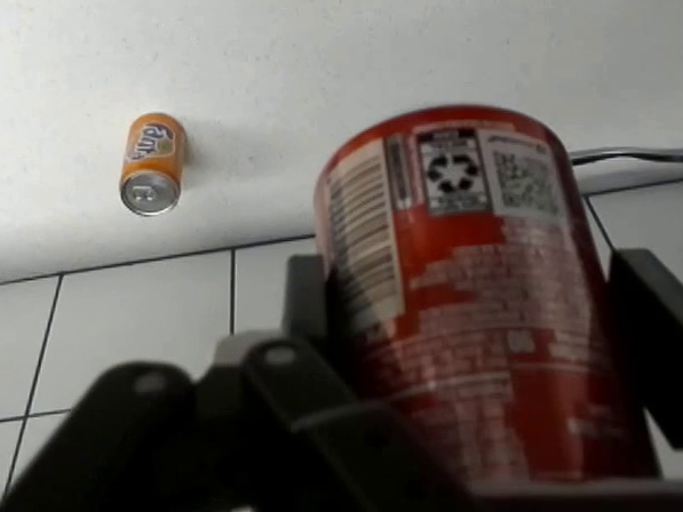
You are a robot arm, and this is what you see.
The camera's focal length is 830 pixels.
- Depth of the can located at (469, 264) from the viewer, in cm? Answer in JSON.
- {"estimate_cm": 14.3}
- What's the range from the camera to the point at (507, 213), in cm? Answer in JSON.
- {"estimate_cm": 15.0}
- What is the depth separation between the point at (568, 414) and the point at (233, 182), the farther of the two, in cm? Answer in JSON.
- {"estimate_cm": 76.6}
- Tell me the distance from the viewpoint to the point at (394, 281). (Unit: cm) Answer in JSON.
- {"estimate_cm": 14.7}
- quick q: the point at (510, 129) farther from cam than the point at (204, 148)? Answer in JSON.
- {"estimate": false}
